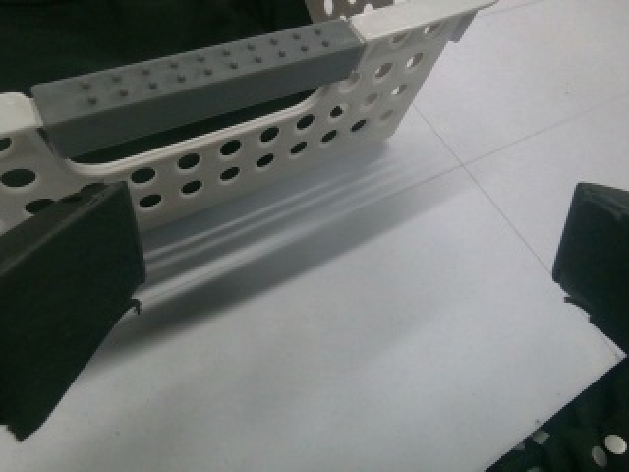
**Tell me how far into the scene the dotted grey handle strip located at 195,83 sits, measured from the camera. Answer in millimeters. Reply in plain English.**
The range from the camera to the dotted grey handle strip located at 195,83 is 96 mm.

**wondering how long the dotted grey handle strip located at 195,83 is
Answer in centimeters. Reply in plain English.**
Physically, the dotted grey handle strip located at 195,83 is about 7.8 cm in length.

